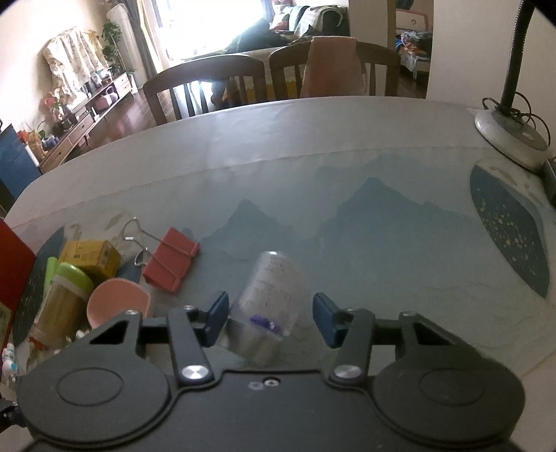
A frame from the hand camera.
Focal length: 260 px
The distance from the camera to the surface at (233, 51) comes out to 1572 mm.
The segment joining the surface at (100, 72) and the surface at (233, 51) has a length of 2644 mm.
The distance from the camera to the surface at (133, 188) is 312 mm.
